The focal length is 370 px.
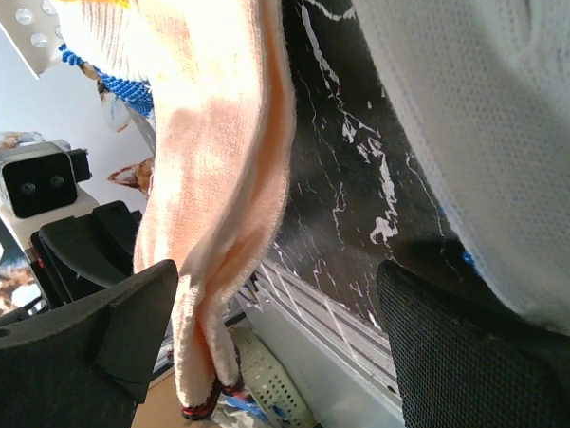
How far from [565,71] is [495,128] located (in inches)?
0.53

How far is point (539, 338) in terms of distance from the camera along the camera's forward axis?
0.072m

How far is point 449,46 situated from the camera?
0.221 ft

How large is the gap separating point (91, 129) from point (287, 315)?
1.896 feet

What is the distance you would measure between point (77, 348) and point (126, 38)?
19.0 centimetres

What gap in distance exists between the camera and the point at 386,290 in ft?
0.448

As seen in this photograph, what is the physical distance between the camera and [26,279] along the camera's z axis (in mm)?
715

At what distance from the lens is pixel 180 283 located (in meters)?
0.155

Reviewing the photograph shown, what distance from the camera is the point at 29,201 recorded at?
0.802 ft

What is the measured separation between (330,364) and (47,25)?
36.0 centimetres

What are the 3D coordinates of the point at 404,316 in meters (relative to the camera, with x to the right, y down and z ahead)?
(0.038, 0.033, 0.118)

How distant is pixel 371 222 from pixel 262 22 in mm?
85

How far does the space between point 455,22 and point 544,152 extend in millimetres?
30

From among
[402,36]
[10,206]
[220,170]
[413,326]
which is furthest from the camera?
[10,206]

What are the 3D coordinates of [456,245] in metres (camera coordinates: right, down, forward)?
(0.054, 0.010, 0.116)

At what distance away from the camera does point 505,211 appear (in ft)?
0.231

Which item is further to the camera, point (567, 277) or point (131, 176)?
point (131, 176)

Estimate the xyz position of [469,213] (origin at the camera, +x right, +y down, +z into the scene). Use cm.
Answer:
(3.3, 0.0, 6.6)

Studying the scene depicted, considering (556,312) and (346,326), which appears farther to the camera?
(346,326)

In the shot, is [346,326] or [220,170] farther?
[346,326]

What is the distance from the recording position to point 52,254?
0.747ft

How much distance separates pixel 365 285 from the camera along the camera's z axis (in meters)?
0.193

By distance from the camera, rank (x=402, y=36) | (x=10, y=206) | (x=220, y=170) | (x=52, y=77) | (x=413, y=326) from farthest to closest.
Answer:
1. (x=52, y=77)
2. (x=10, y=206)
3. (x=220, y=170)
4. (x=413, y=326)
5. (x=402, y=36)
